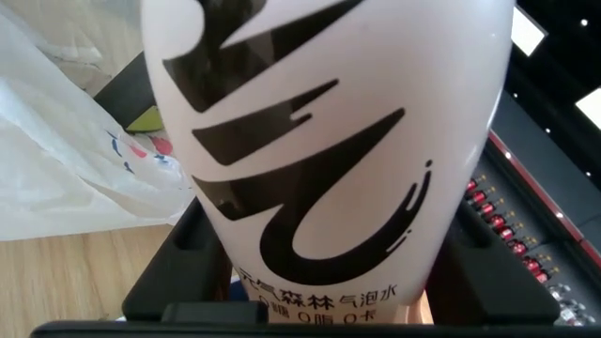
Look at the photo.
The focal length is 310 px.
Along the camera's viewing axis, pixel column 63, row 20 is 23.4 cm out.
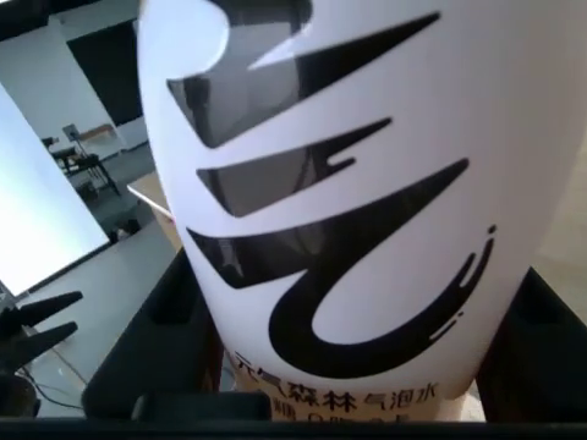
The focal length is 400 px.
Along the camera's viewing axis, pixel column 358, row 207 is 5.4 cm out.
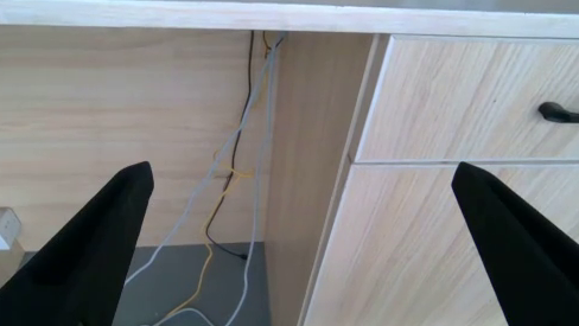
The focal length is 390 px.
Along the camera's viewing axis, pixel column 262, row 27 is 26.4 cm out.
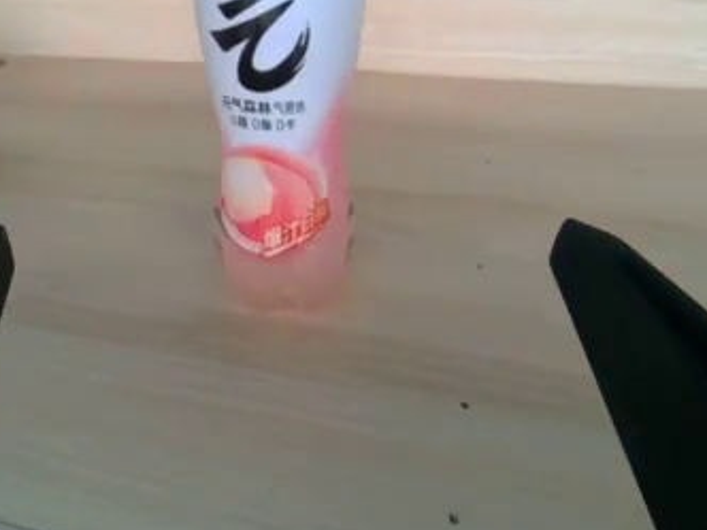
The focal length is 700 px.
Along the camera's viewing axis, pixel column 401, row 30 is 57.2 cm out.
